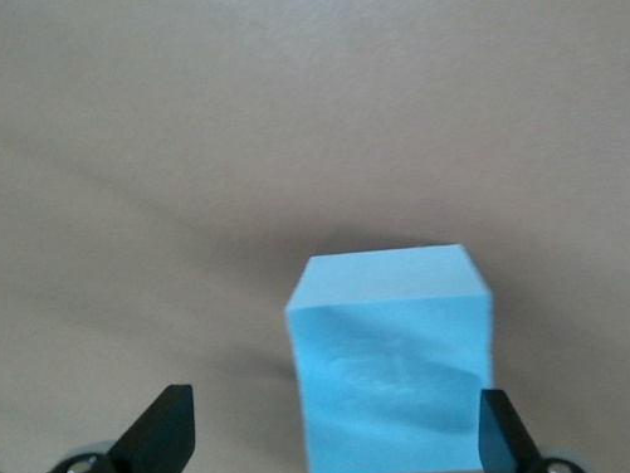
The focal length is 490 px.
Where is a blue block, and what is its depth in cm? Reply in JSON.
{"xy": [390, 326], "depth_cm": 14.5}
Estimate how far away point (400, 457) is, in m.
0.153
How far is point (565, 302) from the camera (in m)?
0.203
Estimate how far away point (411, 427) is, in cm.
15.1
